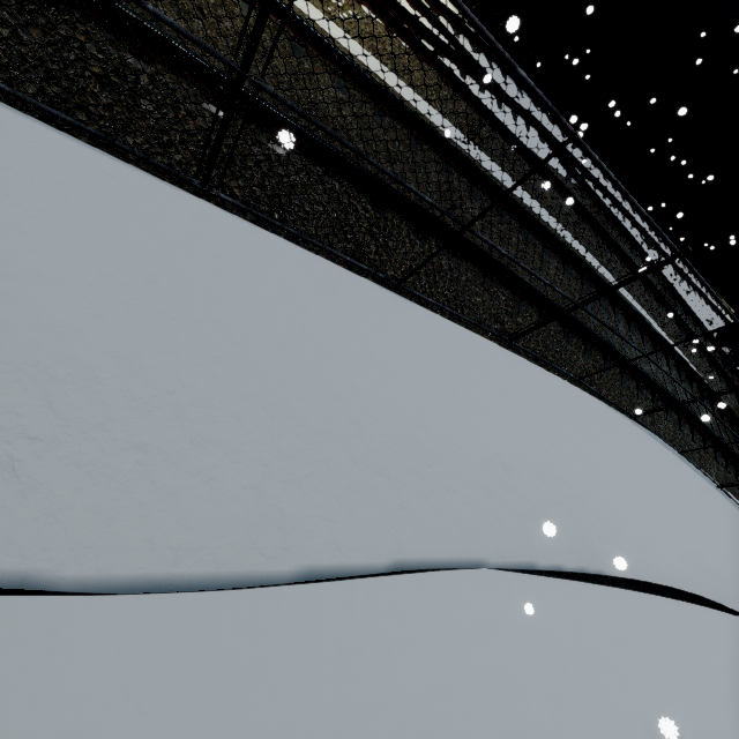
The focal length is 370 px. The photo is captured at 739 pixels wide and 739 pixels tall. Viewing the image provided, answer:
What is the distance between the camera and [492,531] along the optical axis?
3.85 metres

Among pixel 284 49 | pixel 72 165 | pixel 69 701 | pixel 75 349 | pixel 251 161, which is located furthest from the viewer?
pixel 284 49

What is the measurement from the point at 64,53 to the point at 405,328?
3525 millimetres

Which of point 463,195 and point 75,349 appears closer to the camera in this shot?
point 75,349

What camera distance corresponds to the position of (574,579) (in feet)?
12.9

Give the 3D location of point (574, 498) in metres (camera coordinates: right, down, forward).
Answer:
(2.66, 1.67, 4.80)

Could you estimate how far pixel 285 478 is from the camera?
2689 mm

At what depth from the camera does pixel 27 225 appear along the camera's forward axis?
7.45 feet

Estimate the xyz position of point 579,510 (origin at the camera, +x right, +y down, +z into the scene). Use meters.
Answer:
(2.73, 1.84, 4.81)

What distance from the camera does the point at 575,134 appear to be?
2703 millimetres

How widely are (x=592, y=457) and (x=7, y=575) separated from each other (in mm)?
6307

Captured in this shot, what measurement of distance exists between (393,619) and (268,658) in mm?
893

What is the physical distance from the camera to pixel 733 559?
24.4 ft

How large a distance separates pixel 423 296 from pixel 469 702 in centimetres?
368

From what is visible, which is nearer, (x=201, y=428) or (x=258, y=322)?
(x=201, y=428)

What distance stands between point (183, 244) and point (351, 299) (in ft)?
5.09

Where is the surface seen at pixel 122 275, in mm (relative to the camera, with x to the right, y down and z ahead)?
(-1667, -636, 2498)

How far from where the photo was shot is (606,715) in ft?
11.1

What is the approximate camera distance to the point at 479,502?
3.78 metres

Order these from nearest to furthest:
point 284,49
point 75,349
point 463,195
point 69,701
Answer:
point 69,701
point 75,349
point 284,49
point 463,195

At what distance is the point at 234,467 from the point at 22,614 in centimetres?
115

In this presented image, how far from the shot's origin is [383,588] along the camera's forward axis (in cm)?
259

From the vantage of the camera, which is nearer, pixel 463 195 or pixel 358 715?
pixel 358 715
